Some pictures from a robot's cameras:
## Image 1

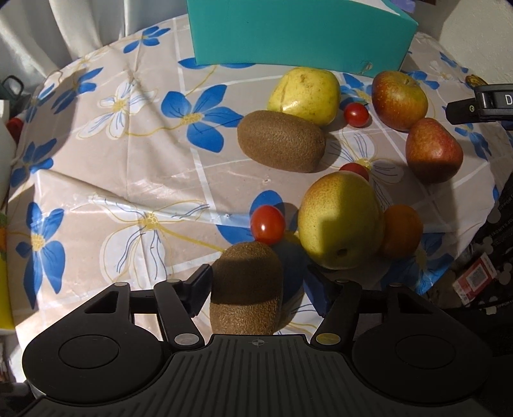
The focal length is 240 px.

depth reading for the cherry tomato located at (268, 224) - 6.3 inches.
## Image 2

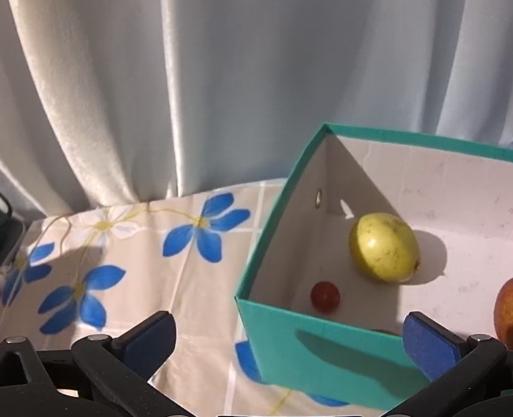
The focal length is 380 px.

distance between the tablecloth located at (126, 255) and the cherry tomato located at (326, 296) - 8.7 inches.
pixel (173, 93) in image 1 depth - 9.5 inches.
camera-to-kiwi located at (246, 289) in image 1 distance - 5.1 inches.
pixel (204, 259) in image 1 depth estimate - 6.6 inches.
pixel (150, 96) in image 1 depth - 9.5 inches.
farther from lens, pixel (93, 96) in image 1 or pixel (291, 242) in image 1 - Pixel (93, 96) in image 1.
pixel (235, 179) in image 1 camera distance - 7.7 inches.
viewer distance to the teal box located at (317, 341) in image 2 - 7.6 inches.
